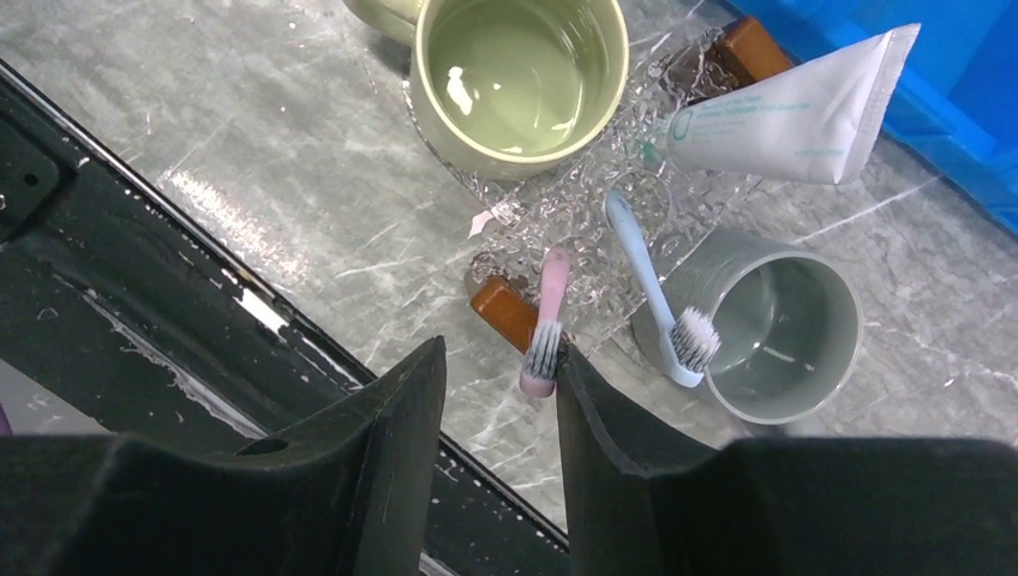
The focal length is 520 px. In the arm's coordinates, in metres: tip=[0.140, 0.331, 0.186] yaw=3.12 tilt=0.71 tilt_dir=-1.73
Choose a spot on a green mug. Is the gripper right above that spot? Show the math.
Green mug: at (519, 71)
Going straight down, the gripper lands at: (483, 289)
Gap right in the image ≈ 0.026 m
Gap up in the image ≈ 0.116 m
Image right, in the arm's axes = (cos(yaw), sin(yaw)) = (cos(3.12), sin(3.12)) = (-1.000, 0.022)
Image up, in the arm's axes = (-sin(yaw), cos(yaw)) = (-0.022, -1.000)
Move = gap right · image right + gap up · image up = 0.026 · (-1.000, 0.022) + 0.116 · (-0.022, -1.000) = (-0.029, -0.115) m
New position = tip + move = (0.140, 0.331) + (-0.029, -0.115) = (0.111, 0.216) m
Distance to move = √((-0.029)² + (-0.115)²) = 0.119 m
Lined up (within 0.02 m)? 0.119 ≥ 0.02, so no
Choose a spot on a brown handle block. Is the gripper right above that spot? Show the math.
Brown handle block: at (503, 309)
Going straight down, the gripper lands at: (483, 289)
Gap right in the image ≈ 0.009 m
Gap up in the image ≈ -0.009 m
Image right, in the arm's axes = (cos(yaw), sin(yaw)) = (cos(3.12), sin(3.12)) = (-1.000, 0.022)
Image up, in the arm's axes = (-sin(yaw), cos(yaw)) = (-0.022, -1.000)
Move = gap right · image right + gap up · image up = 0.009 · (-1.000, 0.022) + (-0.009) · (-0.022, -1.000) = (-0.009, 0.009) m
New position = tip + move = (0.140, 0.331) + (-0.009, 0.009) = (0.131, 0.340) m
Distance to move = √((-0.009)² + 0.009²) = 0.013 m
Lined up (within 0.02 m)? 0.013 < 0.02, so yes
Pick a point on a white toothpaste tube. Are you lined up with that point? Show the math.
White toothpaste tube: at (780, 121)
Going straight down, the gripper lands at: (483, 289)
Gap right in the image ≈ 0.109 m
Gap up in the image ≈ 0.070 m
Image right, in the arm's axes = (cos(yaw), sin(yaw)) = (cos(3.12), sin(3.12)) = (-1.000, 0.022)
Image up, in the arm's axes = (-sin(yaw), cos(yaw)) = (-0.022, -1.000)
Move = gap right · image right + gap up · image up = 0.109 · (-1.000, 0.022) + 0.070 · (-0.022, -1.000) = (-0.111, -0.068) m
New position = tip + move = (0.140, 0.331) + (-0.111, -0.068) = (0.029, 0.263) m
Distance to move = √((-0.111)² + (-0.068)²) = 0.130 m
Lined up (within 0.02 m)? 0.130 ≥ 0.02, so no
